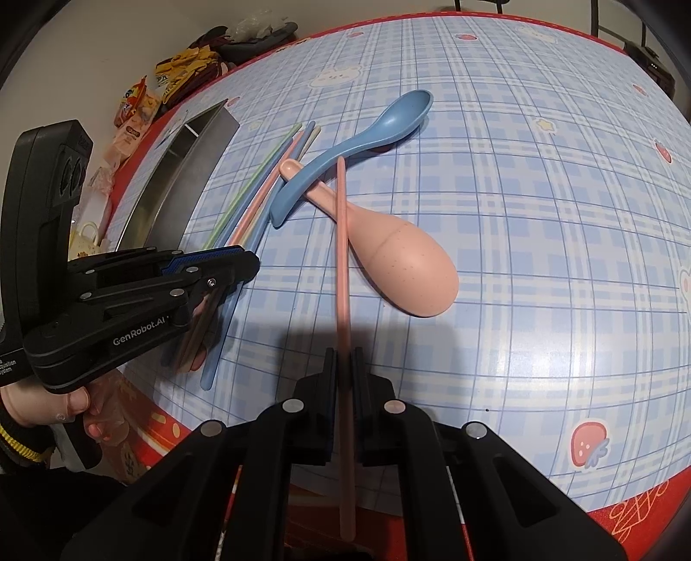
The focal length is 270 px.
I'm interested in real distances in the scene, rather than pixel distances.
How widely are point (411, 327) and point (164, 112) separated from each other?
39.11 inches

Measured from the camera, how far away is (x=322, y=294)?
15.0 cm

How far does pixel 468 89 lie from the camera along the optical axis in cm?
16.3

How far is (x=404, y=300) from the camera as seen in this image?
4.84 inches

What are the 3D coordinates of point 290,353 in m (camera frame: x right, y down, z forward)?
(-0.030, 0.037, 0.145)

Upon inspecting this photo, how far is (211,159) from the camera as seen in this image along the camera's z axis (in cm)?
24.0

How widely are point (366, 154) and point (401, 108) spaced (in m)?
0.045

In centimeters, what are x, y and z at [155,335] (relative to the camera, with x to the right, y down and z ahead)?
(-7.8, 2.0, 8.9)

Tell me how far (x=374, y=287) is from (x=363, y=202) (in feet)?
0.185

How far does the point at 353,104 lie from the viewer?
20.1cm

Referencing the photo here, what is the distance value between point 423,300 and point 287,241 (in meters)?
0.098

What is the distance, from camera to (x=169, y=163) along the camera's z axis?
26.3cm

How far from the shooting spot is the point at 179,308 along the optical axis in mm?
100

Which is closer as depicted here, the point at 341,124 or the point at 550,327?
the point at 550,327

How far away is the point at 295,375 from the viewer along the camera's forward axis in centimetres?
14.0

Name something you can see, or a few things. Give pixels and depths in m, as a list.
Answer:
- blue plaid cloth (540, 259): 0.111 m
- single pink chopstick (341, 259): 0.143 m
- blue spoon (346, 147): 0.157 m
- upturned pink spoon (406, 268): 0.118 m

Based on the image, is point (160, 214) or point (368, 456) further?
point (160, 214)

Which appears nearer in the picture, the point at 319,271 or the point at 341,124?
the point at 319,271
